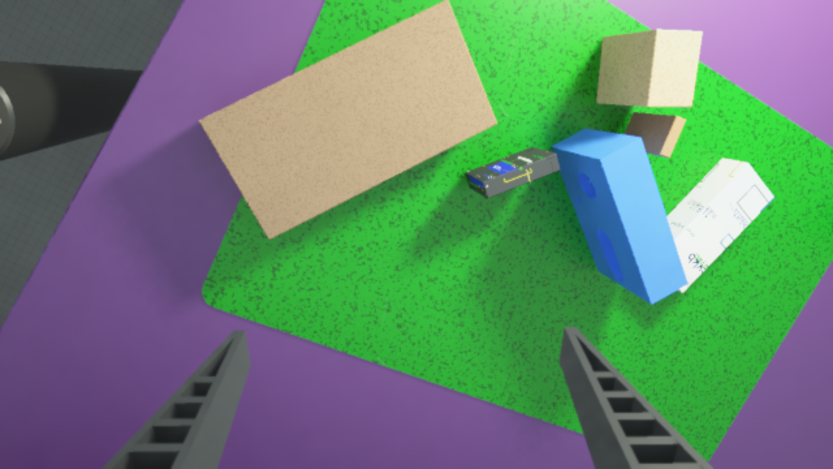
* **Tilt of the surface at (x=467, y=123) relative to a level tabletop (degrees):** 0°
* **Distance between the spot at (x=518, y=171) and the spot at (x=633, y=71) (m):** 0.143 m
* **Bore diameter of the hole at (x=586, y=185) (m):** 0.030 m
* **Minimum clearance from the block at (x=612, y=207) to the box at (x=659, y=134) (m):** 0.029 m
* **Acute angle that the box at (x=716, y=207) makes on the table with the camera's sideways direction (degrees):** 46°
